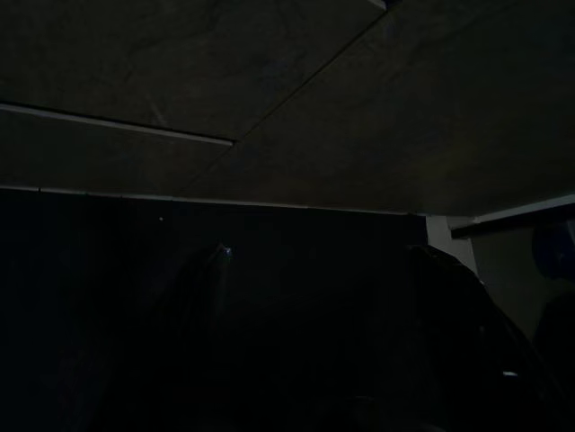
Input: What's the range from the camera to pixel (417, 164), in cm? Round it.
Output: Roughly 62 centimeters
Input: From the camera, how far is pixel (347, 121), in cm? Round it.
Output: Roughly 44 centimeters
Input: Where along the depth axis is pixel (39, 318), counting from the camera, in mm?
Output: Roughly 604 millimeters
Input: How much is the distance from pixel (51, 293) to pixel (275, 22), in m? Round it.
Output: Roughly 0.60 meters
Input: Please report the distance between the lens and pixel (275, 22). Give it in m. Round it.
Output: Roughly 0.27 meters
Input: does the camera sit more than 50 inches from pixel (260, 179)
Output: No
